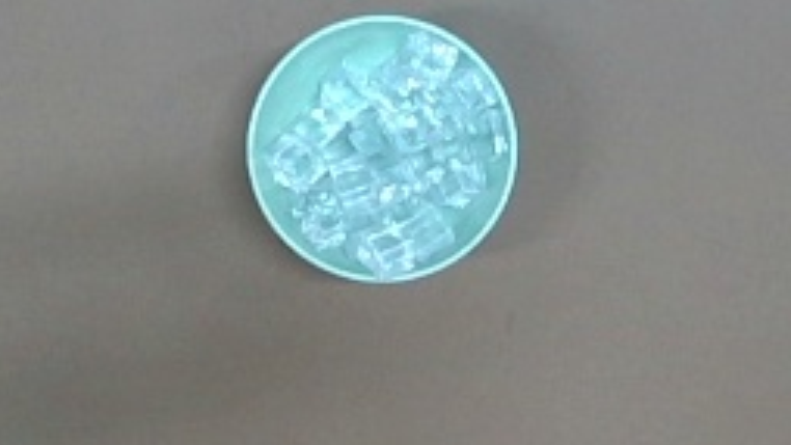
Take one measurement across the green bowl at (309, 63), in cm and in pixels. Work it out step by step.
Physical size: about 13.5 cm
Edges: (247, 149), (518, 149)
Size in pixels = 518 - 247 = 271 px
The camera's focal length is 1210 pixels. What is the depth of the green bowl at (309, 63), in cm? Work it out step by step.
Depth = focal length * physical size / size in pixels = 1210 * 13.5 / 271 = 60.3 cm
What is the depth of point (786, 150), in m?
0.65
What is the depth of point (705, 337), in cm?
65.7
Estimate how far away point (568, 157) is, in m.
0.65
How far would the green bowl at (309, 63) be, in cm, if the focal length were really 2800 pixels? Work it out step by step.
Depth = focal length * physical size / size in pixels = 2800 * 13.5 / 271 = 139.5 cm
